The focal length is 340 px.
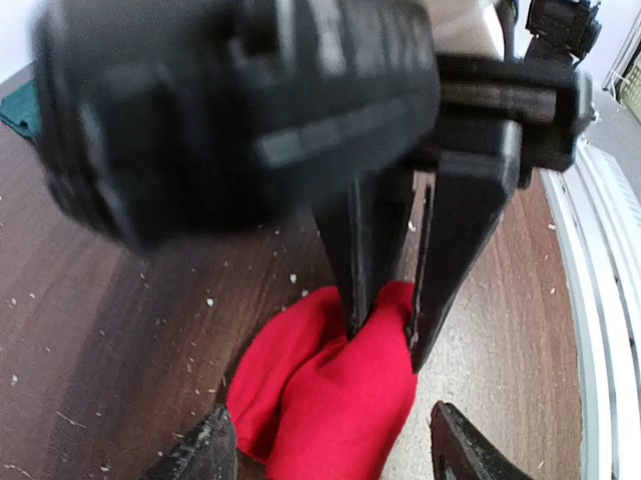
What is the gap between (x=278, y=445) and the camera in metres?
0.090

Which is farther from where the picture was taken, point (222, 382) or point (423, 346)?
point (222, 382)

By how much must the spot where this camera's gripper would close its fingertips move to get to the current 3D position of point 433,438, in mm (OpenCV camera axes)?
(31, 7, -3)

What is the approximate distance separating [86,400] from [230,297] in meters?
0.087

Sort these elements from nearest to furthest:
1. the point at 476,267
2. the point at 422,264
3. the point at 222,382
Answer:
the point at 422,264 → the point at 222,382 → the point at 476,267

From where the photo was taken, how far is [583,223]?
213mm

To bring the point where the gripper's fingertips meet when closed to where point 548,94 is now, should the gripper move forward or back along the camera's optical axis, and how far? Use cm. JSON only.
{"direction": "back", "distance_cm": 2.6}

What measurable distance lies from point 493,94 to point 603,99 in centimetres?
60.7

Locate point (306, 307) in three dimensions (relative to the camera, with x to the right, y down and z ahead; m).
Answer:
(-0.010, 0.025, 0.142)

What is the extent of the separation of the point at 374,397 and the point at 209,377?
0.072 metres

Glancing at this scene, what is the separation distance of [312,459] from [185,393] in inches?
2.72

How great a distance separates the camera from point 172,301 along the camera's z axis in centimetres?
14.8

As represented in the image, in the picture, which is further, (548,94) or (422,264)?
(422,264)

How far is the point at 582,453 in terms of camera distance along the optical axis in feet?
0.378

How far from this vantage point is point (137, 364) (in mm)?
128

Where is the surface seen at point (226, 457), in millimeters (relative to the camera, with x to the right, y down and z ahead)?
(-31, 62, 85)

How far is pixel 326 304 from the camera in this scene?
143 millimetres

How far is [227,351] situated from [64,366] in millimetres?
85

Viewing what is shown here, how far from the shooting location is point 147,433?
11.1 cm

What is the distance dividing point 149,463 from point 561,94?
7.30 inches

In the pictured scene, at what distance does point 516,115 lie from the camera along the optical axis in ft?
0.244

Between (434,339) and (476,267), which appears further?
(476,267)

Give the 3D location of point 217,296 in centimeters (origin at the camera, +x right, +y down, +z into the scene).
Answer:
(-5.3, 2.2, 15.3)

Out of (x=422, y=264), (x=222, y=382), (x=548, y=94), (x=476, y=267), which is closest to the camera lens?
(x=548, y=94)

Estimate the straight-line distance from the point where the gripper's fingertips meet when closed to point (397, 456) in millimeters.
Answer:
48

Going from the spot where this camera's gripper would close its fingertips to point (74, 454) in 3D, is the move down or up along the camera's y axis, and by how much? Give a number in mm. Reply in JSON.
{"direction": "down", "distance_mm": 37}

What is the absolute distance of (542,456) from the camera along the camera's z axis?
0.116m
